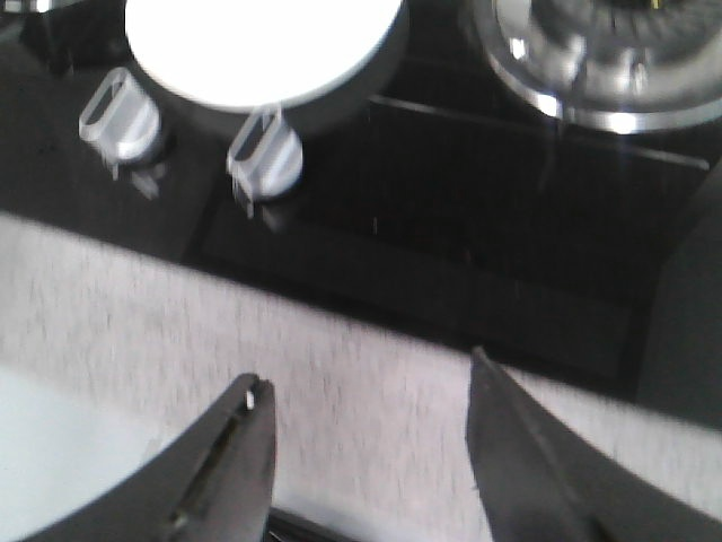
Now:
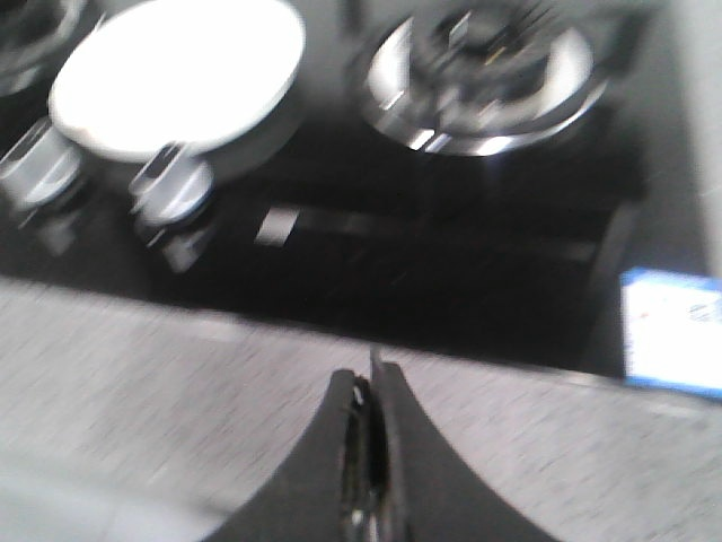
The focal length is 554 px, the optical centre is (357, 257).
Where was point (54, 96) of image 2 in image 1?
[129, 20]
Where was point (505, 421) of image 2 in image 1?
hidden
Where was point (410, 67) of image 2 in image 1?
[541, 9]
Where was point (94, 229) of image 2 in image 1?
[182, 192]
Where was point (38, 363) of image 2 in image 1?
[139, 341]
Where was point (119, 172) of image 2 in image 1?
[203, 121]
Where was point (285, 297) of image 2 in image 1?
[383, 298]
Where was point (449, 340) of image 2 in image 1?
[559, 371]
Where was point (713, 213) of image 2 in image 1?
out of view
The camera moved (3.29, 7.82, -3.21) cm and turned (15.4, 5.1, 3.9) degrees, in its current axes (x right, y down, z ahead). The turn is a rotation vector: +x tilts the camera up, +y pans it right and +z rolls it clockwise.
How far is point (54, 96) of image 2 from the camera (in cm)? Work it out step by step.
Match in image 1: (129, 20)
Lens distortion: small
Corrected for the turn = (129, 20) rotated by (-15.4, -5.1, -3.9) degrees = (77, 192)
Shift in y = 192 - 96 = 96 px
Pixels from centre = 192 - 257 = -65 px
Depth = (focal length * move down - pixels from centre * move ahead) / shift = (554 * 7.82 - (-65) * (-3.21)) / 96 = (4332.28 - 208.65) / 96 = 4123.63 / 96 = 43.0 cm
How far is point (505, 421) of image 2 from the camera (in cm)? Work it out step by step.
Match in image 1: hidden, so can't triangulate
Estimated depth: about 26.4 cm
